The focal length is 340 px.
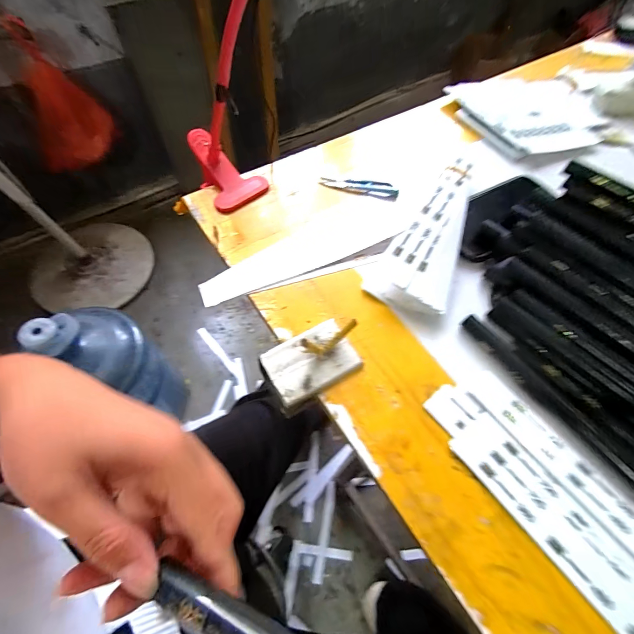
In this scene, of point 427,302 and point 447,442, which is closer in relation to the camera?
point 447,442

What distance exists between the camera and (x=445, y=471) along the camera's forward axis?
0.281 m

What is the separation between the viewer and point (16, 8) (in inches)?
33.96

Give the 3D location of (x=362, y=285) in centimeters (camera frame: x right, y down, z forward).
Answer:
(4.8, -3.3, 36.1)

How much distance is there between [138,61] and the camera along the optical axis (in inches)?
42.30

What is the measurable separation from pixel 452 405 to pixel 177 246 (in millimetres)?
1236

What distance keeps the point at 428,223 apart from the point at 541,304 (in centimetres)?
13.5

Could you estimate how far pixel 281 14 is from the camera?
1.219 metres

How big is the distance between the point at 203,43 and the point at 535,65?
3.269 feet

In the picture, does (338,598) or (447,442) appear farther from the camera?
(338,598)

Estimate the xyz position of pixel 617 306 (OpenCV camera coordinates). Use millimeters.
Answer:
(271, -9, 311)

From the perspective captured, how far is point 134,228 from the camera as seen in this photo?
1298 mm

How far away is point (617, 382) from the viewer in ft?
0.972

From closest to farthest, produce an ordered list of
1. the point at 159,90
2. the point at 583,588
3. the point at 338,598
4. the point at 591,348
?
the point at 583,588 < the point at 591,348 < the point at 338,598 < the point at 159,90

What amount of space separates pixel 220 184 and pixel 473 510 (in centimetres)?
42.4

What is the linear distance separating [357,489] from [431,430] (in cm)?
69.3

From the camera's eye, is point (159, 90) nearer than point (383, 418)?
No

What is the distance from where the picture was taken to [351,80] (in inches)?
66.81

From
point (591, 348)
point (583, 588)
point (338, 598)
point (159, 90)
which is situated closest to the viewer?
point (583, 588)

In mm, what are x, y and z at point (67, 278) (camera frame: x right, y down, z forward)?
(-806, -125, 1110)

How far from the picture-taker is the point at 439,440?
292 millimetres

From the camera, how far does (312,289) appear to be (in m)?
0.362

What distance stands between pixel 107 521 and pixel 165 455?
0.109 feet
